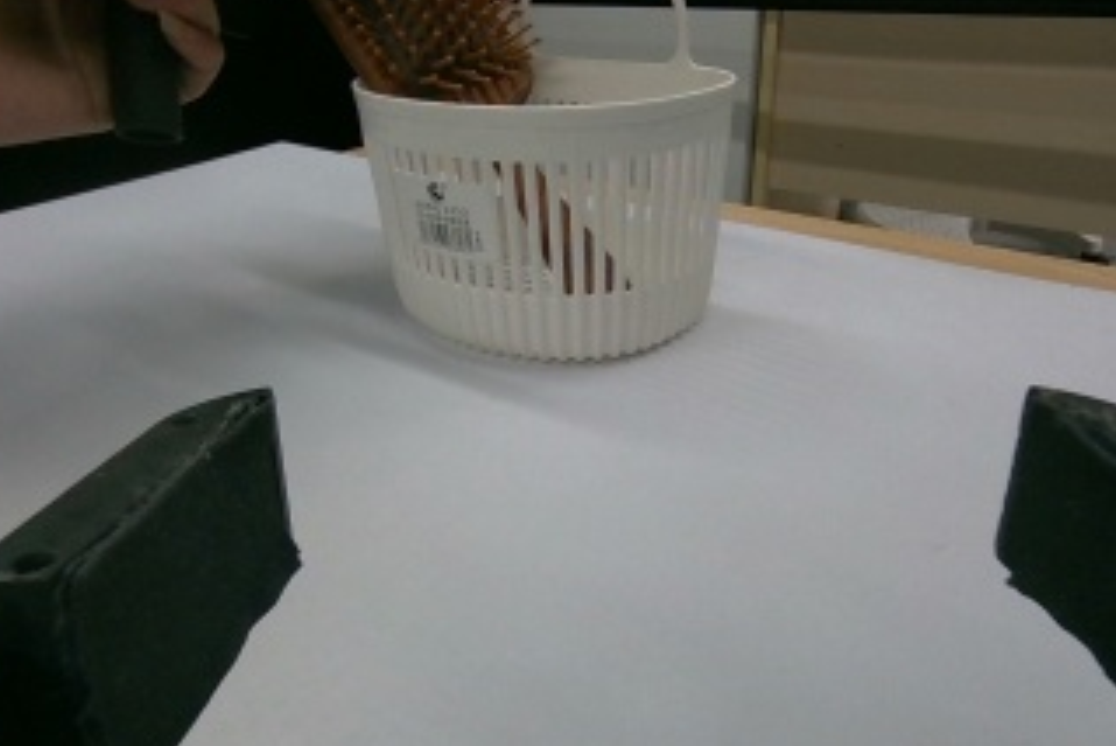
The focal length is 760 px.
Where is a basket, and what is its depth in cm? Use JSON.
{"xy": [547, 197], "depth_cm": 26.8}
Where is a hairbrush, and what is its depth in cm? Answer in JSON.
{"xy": [421, 12], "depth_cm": 32.0}
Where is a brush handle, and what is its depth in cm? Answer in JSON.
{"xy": [141, 57], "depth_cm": 28.2}
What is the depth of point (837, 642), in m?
0.183
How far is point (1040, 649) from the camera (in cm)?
17.9
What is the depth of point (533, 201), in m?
0.268
